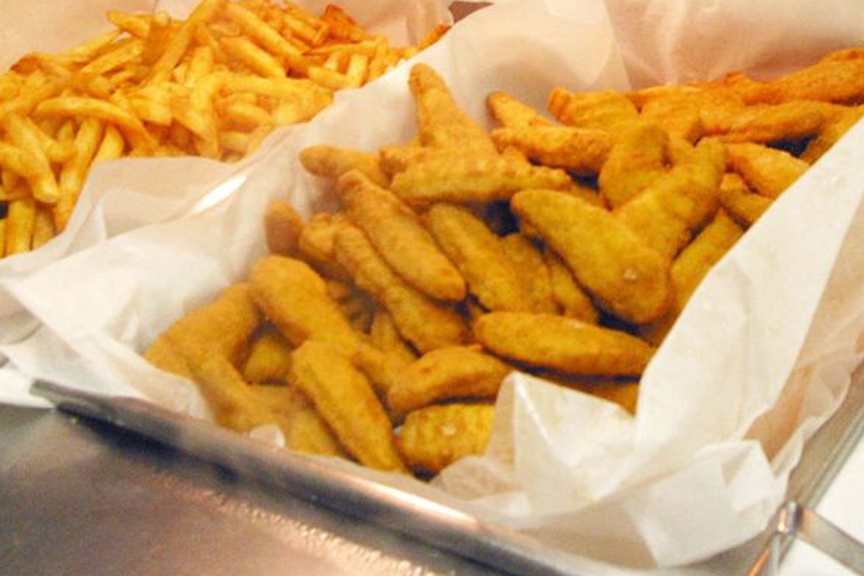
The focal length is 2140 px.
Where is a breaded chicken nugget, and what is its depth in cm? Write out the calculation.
Location: (471, 177)
Edge pixels: (393, 180), (569, 176)
Apparent span = √((569 - 393)² + (180 - 176)²) = 176 px
Real span ≈ 8.1 cm
Depth = focal length × real span / apparent span = 2140 × 8.1 / 176 = 98.5 cm
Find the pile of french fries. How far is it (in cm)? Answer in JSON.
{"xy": [28, 139], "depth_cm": 109.0}
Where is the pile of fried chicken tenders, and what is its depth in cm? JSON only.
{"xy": [502, 256], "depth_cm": 95.8}
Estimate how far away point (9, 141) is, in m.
1.100
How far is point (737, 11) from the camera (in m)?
1.170
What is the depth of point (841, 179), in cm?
88.5
